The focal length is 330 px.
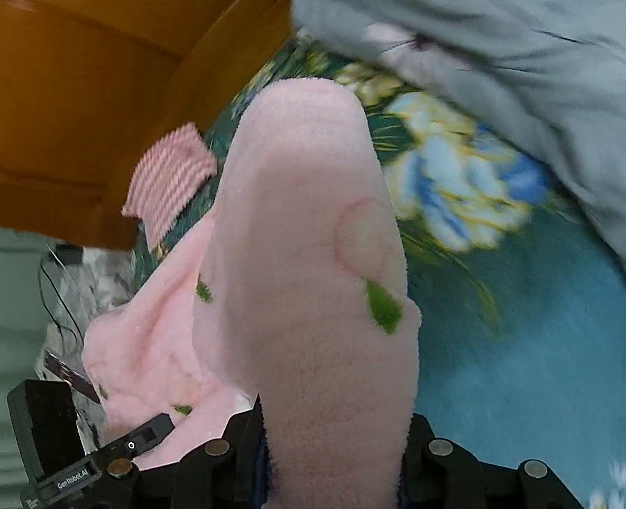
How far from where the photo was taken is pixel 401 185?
0.333m

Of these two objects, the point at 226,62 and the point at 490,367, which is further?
the point at 226,62

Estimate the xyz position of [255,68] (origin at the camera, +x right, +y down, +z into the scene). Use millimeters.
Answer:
(-98, -322, 489)

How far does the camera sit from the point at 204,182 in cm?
50.3

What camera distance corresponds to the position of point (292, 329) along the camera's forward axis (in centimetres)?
8.2

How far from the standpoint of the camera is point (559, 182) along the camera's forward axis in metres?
0.238

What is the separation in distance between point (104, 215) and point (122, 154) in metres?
0.139

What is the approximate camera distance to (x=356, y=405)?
0.073 m

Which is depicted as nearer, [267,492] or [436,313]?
[267,492]

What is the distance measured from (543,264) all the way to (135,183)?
2.055 ft

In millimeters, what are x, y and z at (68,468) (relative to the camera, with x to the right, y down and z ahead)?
(-211, 168, 171)

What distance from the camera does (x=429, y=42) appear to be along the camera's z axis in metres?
0.266

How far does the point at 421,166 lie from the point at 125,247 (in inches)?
24.09

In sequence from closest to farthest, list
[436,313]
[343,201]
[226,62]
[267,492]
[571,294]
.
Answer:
[267,492]
[343,201]
[571,294]
[436,313]
[226,62]

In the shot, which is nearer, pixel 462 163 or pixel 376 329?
pixel 376 329

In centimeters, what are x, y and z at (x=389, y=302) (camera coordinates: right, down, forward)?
(2.1, 1.3, 8.5)

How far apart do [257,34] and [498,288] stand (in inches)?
19.62

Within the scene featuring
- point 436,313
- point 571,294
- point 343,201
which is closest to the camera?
point 343,201

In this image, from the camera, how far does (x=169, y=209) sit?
0.514 meters

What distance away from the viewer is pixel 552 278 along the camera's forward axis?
0.771ft

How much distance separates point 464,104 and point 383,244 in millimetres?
280

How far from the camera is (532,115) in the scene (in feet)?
0.712

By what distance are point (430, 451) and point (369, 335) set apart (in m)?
0.034
